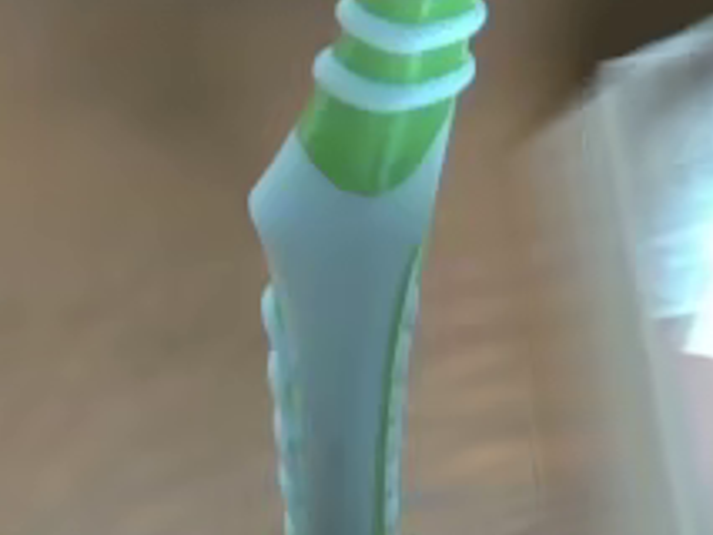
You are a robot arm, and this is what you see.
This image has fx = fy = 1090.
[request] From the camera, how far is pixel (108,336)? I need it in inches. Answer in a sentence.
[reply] In this image, the depth of pixel (108,336) is roughly 13.1 in.
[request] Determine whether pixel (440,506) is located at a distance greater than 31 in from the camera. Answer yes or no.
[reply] No
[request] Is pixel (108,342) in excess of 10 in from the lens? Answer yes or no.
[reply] Yes
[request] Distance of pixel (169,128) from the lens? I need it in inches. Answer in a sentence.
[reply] The distance between the lens and pixel (169,128) is 13.6 in.
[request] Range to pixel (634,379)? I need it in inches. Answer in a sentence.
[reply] Pixel (634,379) appears at a camera distance of 11.4 in.
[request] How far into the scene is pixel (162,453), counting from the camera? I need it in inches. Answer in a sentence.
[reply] The depth of pixel (162,453) is 13.0 in.
